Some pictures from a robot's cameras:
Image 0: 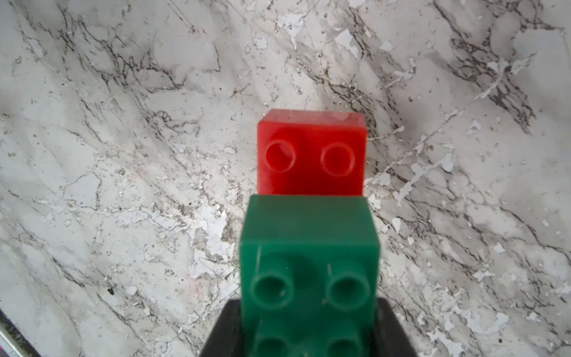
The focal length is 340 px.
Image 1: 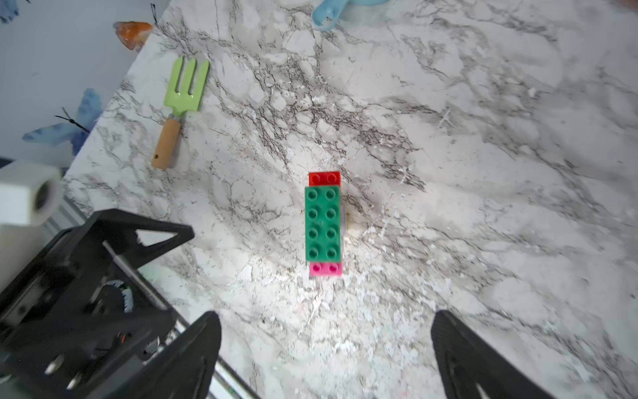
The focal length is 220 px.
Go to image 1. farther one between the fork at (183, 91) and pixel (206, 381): the fork at (183, 91)
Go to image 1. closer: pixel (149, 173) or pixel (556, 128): pixel (556, 128)
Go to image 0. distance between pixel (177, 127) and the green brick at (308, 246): 17.6 cm
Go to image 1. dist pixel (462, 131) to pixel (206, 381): 36.5 cm
